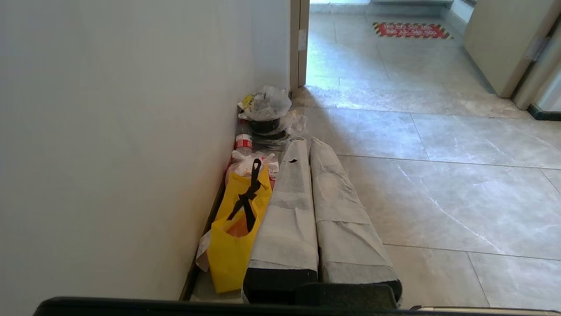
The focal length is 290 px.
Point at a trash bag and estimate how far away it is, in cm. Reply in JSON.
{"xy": [265, 105], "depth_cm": 112.9}
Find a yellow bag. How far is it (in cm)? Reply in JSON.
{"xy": [248, 192], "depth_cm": 71.8}
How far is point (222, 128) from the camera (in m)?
0.98
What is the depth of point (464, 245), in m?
0.87
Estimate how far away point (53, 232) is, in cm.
34.4
